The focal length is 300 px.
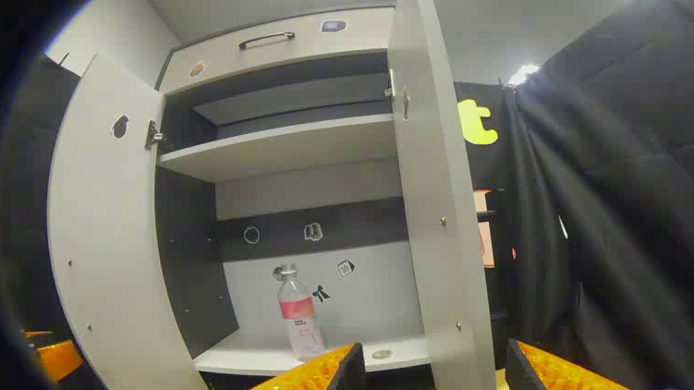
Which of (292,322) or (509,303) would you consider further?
(509,303)

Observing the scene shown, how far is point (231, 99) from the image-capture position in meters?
0.697

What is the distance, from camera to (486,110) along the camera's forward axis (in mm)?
1202

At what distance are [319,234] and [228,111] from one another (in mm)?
480

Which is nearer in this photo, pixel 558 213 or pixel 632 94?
pixel 632 94

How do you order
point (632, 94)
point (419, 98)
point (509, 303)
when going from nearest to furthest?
point (419, 98), point (632, 94), point (509, 303)

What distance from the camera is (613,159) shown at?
25.57 inches

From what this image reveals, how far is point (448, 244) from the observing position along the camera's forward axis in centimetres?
20.7

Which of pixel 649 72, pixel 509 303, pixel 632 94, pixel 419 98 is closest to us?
pixel 419 98

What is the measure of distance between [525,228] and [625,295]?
0.484 metres

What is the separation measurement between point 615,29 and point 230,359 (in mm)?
1573

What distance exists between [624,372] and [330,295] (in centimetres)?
101.8

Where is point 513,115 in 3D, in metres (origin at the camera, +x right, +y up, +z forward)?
(0.756, 0.457, 1.192)

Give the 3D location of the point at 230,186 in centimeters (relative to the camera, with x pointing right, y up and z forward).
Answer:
(-37.0, 3.8, 87.4)

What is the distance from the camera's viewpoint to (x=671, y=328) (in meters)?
0.335

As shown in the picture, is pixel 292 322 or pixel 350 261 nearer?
pixel 292 322

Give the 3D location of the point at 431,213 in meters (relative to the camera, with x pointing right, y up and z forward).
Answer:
(0.076, -0.019, 0.258)

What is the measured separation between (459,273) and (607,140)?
940 mm

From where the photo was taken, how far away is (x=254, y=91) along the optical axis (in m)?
0.674

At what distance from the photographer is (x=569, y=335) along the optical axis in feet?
2.488

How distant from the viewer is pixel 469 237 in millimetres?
175

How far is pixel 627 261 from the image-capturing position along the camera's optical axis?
57.1cm

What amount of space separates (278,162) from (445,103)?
595mm
